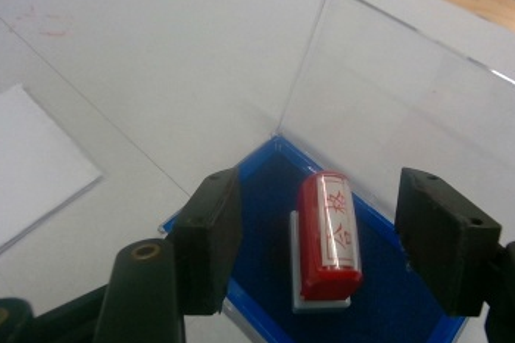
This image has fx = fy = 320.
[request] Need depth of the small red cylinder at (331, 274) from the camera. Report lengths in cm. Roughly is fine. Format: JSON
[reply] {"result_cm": 12}
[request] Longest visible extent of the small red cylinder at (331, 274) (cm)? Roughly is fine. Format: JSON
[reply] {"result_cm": 5}
